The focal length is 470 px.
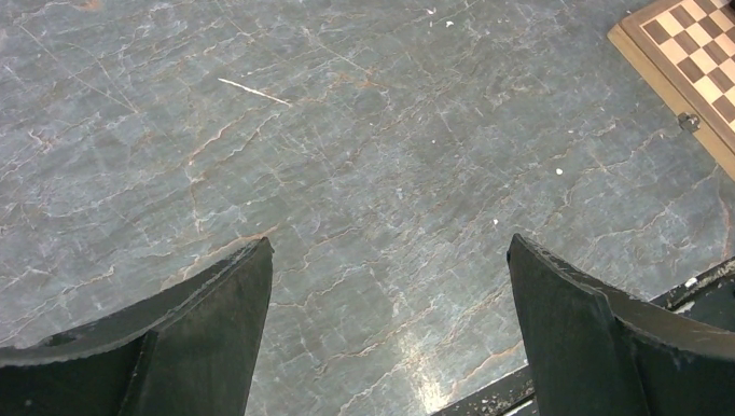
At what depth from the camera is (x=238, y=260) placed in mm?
123

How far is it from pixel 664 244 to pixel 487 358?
0.775ft

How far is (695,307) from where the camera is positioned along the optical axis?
0.44 metres

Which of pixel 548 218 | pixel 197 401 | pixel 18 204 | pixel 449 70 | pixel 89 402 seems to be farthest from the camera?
pixel 449 70

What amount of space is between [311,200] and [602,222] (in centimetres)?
29.0

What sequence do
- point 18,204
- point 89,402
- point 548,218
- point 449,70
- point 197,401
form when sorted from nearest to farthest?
1. point 89,402
2. point 197,401
3. point 18,204
4. point 548,218
5. point 449,70

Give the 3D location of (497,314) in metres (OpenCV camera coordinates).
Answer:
(0.113, 0.092, 0.401)

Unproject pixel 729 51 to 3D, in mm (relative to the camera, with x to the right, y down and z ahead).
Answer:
(462, -200, 556)

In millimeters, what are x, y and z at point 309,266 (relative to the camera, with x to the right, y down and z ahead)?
(-46, 47, 385)

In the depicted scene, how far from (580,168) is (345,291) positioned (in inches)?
10.97

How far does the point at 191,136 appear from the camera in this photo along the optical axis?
0.40 metres

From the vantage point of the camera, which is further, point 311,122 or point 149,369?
point 311,122

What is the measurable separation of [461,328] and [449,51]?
11.41 inches

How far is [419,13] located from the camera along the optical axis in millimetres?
504

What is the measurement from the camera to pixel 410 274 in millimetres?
399

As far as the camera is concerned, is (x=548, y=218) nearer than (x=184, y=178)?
No

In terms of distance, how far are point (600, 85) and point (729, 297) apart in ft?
0.86

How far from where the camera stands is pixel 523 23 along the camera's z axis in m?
0.53

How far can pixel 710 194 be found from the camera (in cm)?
49.8

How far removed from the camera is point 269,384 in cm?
35.0

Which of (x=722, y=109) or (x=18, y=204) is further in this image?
(x=722, y=109)

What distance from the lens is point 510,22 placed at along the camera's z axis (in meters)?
0.53

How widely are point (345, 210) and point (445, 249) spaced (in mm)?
95
